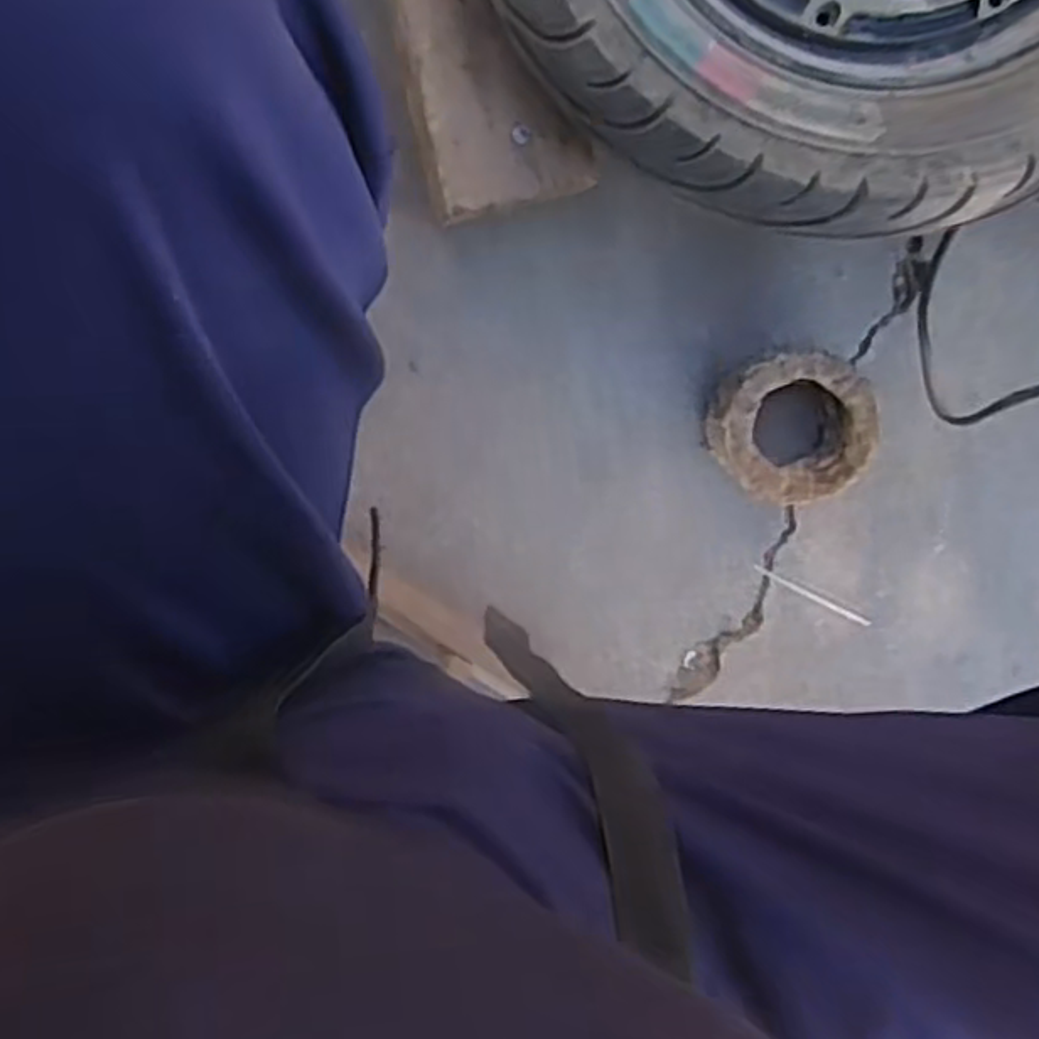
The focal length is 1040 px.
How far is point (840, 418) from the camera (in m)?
0.66
